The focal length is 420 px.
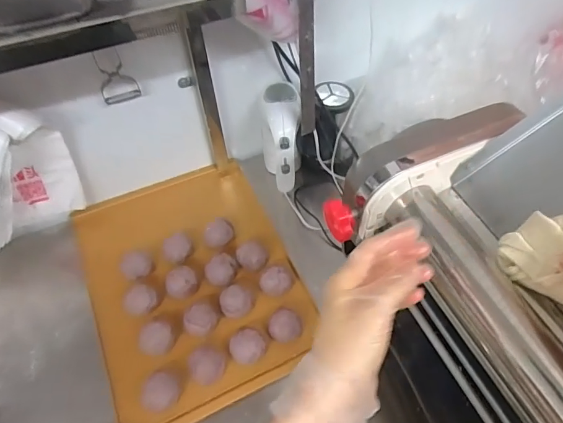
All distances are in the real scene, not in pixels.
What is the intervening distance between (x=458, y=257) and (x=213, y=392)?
1.474 ft

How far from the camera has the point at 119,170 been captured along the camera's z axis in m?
0.81

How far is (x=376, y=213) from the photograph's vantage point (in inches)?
16.92

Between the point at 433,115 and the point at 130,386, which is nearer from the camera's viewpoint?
the point at 130,386

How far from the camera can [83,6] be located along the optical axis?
1.235ft

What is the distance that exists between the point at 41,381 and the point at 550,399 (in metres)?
0.69

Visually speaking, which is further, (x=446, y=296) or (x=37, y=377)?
(x=37, y=377)

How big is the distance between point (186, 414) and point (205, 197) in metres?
0.41

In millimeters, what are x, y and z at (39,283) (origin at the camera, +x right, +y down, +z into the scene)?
(-454, 135, 838)

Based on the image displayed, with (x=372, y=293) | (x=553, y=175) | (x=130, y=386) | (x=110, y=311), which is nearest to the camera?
(x=372, y=293)

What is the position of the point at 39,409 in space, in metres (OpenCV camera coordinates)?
(-0.352, 0.291, 0.649)

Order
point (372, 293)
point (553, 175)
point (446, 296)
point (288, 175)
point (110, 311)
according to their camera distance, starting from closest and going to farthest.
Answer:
point (372, 293) < point (446, 296) < point (553, 175) < point (110, 311) < point (288, 175)

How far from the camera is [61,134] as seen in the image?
0.68 m

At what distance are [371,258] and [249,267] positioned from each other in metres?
0.42

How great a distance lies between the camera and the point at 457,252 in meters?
0.39

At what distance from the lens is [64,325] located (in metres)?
0.71

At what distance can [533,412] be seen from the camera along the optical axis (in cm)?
32.6

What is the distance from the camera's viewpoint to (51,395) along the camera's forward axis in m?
0.66

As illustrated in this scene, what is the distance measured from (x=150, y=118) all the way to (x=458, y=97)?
57.9 cm

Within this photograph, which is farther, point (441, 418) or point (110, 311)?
point (110, 311)

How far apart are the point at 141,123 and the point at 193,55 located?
0.528 feet

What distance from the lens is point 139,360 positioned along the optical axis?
666 millimetres

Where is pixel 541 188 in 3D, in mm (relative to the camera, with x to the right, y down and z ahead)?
(367, -32, 563)
